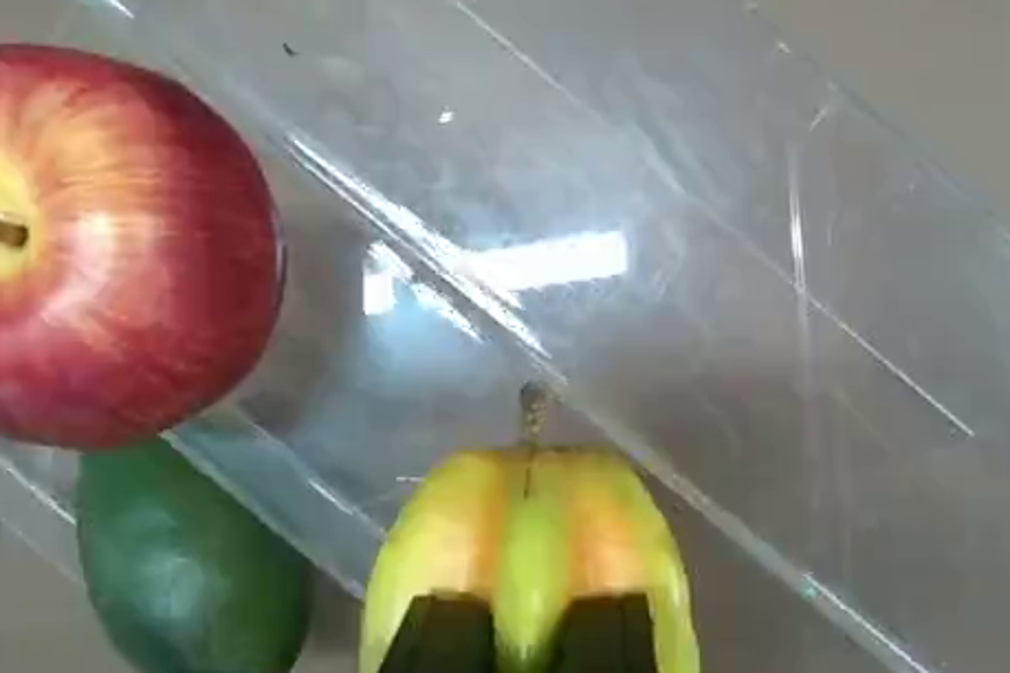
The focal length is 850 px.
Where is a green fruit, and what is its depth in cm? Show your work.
Position in the image: (194, 581)
Edges: (75, 488), (289, 672)
Apparent span = √((289 − 75)² + (672 − 488)²) = 282 px
Actual span ≈ 7.9 cm
Depth = focal length × actual span ÷ apparent span = 850 × 7.9 ÷ 282 = 23.8 cm
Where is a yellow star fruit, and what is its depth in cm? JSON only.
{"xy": [531, 517], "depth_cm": 14.8}
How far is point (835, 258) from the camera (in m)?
0.30
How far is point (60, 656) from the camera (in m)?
0.31
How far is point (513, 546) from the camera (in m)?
0.14
